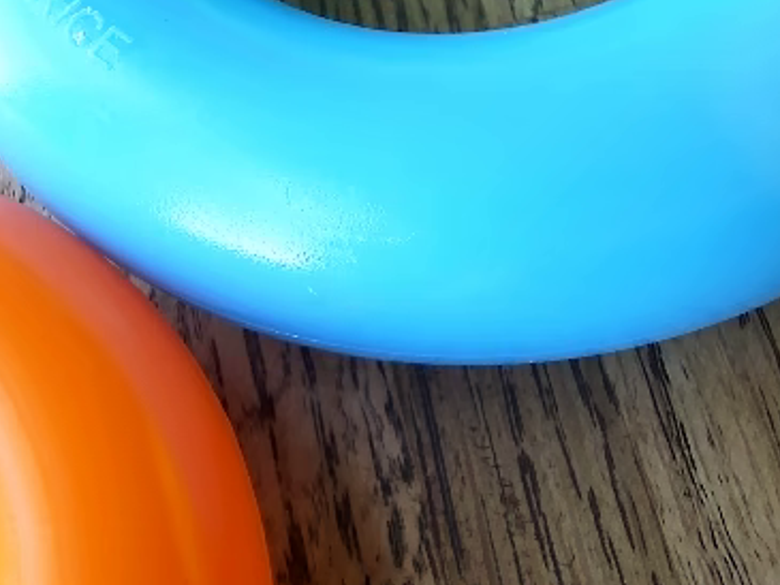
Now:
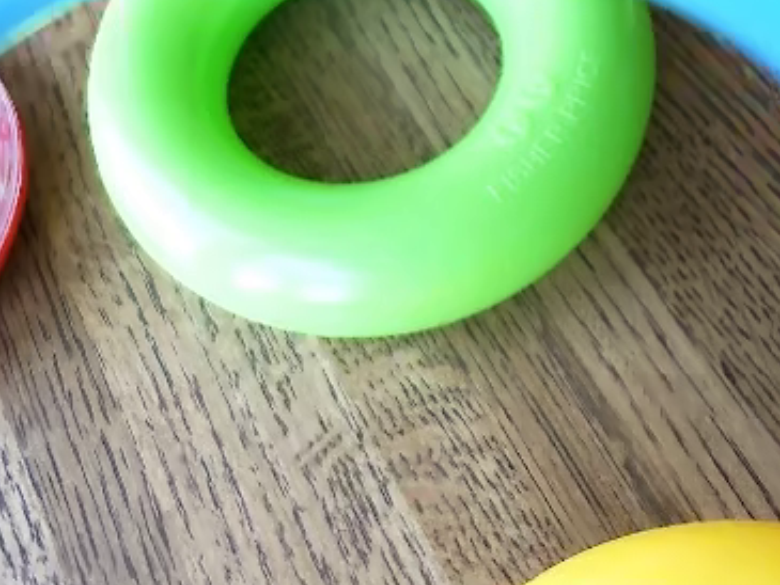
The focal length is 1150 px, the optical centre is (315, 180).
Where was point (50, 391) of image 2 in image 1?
out of view
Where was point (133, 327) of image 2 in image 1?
out of view
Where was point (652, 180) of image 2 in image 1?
out of view
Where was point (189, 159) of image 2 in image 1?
out of view
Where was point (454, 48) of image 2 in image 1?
out of view
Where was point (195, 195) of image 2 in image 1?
out of view
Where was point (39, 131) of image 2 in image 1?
out of view
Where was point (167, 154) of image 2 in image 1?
out of view
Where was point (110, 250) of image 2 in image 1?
out of view
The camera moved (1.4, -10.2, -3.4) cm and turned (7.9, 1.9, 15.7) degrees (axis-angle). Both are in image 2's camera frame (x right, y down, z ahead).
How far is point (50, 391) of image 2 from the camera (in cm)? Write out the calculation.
Same point in image 1: out of view, so can't triangulate
Depth by eye ~ 21.6 cm
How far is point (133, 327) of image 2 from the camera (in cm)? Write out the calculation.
Same point in image 1: out of view, so can't triangulate
Depth by eye ~ 21.8 cm
